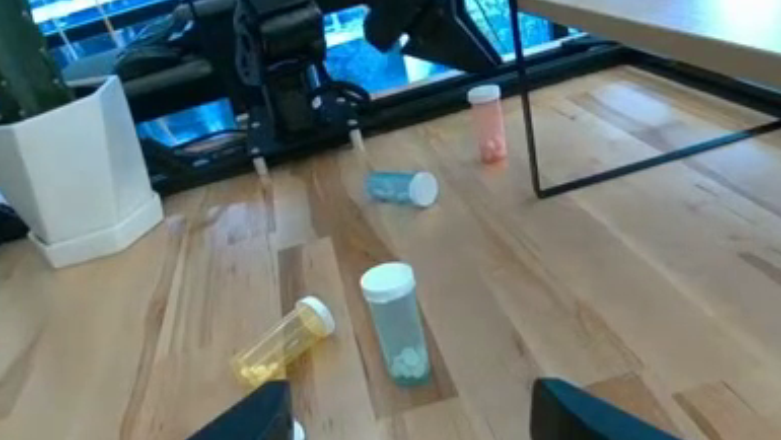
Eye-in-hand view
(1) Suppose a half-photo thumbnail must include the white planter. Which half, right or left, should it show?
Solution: Left.
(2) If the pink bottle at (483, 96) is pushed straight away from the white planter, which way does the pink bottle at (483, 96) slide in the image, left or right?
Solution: Right.
